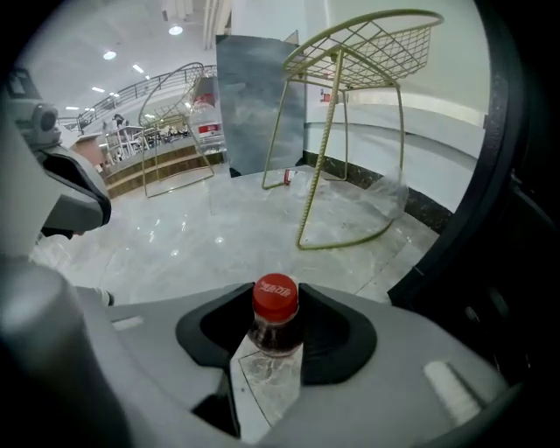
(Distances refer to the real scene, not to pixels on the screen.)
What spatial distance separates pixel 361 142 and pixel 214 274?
77.9 cm

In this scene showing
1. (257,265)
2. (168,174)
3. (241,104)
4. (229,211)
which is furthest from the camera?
(168,174)

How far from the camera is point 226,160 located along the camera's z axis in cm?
115.4

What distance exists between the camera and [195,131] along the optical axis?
93.6 centimetres

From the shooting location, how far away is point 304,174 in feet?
1.700

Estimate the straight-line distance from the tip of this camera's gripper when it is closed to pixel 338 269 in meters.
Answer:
0.219

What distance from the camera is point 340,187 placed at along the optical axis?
2.025 feet

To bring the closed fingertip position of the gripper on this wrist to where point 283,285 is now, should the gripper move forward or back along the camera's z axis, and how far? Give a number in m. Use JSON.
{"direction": "back", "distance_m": 0.021}

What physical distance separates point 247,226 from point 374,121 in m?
0.675

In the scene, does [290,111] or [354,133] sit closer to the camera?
[354,133]

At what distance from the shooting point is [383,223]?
38.3 centimetres

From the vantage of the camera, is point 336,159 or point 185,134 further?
point 185,134

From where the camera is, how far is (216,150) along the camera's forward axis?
44.01 inches

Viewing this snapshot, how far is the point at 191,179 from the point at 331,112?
0.971 m

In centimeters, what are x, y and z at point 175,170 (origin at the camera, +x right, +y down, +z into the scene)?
(-97.5, -48.0, 102.7)

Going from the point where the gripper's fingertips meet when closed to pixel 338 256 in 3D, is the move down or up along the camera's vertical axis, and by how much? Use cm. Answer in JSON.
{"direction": "down", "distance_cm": 3.3}

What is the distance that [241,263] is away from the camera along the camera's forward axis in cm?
28.8

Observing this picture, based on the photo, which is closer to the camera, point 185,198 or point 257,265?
point 257,265

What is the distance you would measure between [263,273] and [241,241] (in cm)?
11.6

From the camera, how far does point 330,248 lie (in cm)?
31.5

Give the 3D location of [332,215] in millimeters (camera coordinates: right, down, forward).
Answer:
(181, -17, 429)

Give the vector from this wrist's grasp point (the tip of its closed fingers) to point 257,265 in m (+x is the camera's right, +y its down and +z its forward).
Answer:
(-0.039, 0.047, 0.178)

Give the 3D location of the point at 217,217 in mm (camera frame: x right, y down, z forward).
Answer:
(-215, -12, 443)

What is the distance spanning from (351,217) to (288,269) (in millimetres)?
293

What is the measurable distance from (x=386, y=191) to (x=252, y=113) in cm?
77.1

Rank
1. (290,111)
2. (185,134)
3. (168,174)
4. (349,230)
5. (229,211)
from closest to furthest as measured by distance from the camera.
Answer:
(349,230) → (229,211) → (290,111) → (168,174) → (185,134)

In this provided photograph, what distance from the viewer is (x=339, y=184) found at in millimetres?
649
